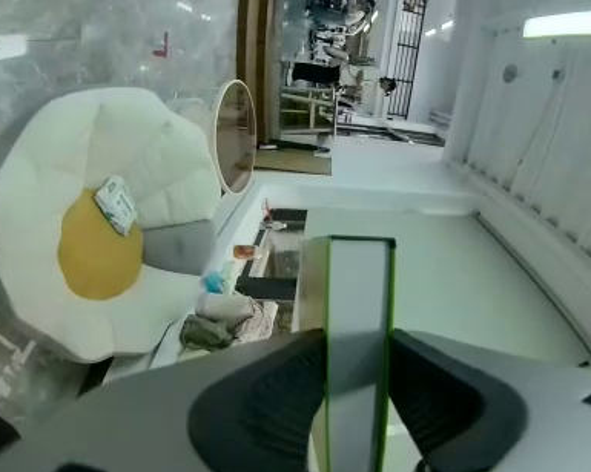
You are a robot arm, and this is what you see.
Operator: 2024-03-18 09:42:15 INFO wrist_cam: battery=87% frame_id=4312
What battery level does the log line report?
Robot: The log line reports a battery level of 87%.
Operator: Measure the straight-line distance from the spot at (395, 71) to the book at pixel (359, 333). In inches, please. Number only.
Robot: 262.1
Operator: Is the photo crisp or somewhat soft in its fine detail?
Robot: The photo is somewhat soft, with fine details in the background looking blurry.
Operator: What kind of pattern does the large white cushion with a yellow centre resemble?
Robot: It resembles a flower, with white petals around a yellow middle.
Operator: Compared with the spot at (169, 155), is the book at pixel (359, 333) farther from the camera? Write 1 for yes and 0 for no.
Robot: 0
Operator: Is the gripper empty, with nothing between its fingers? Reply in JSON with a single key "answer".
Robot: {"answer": "no"}
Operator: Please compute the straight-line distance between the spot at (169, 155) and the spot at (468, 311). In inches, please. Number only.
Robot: 64.9
